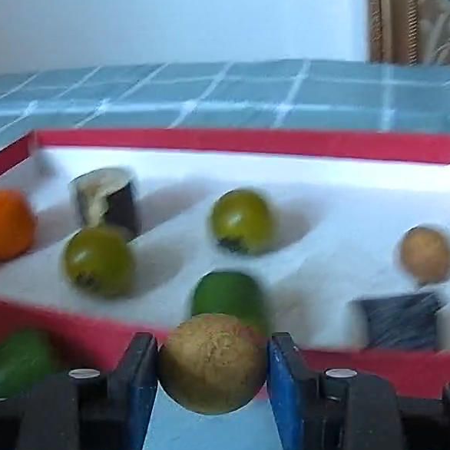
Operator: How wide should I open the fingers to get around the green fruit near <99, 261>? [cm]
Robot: 3.2
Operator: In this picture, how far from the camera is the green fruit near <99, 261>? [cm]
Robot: 25.1
